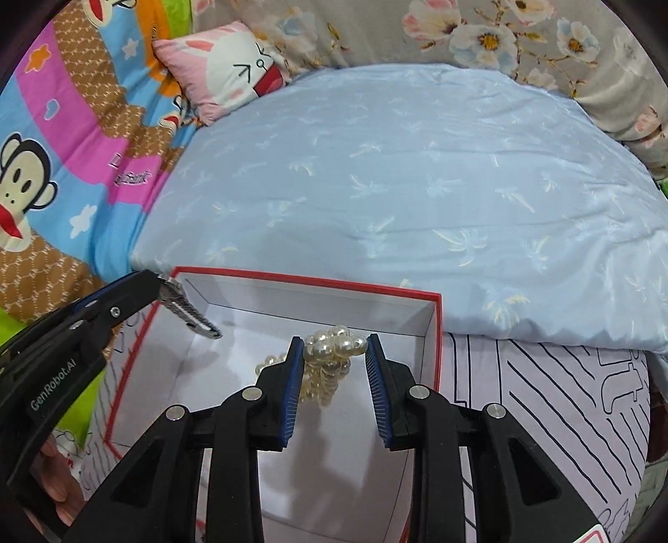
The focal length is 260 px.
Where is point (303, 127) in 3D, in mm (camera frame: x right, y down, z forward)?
(-55, -267, 392)

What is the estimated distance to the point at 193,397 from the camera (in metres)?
0.198

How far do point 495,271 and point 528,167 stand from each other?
8.74 inches

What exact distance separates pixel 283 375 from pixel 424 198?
225mm

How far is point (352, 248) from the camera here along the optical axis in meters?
0.224

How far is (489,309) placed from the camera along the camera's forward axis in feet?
0.551

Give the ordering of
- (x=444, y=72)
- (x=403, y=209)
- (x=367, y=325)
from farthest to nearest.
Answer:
(x=444, y=72)
(x=403, y=209)
(x=367, y=325)

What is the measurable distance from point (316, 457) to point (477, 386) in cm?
13.4

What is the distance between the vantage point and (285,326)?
0.743 ft

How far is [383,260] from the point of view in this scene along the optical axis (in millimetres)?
211

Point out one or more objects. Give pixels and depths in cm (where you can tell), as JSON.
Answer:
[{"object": "pink rabbit cushion", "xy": [234, 67]}, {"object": "pale blue quilt", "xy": [397, 188], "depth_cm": 26.0}]

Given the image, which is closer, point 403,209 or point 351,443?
point 351,443

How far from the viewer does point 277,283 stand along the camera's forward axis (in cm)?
18.7

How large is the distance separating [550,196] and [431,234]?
0.638ft

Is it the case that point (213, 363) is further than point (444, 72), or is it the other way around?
point (444, 72)

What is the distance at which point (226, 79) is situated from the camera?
1.641 feet

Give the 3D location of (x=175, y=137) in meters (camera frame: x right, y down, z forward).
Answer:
(-0.362, -0.325, 0.435)

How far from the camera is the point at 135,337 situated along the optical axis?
246mm
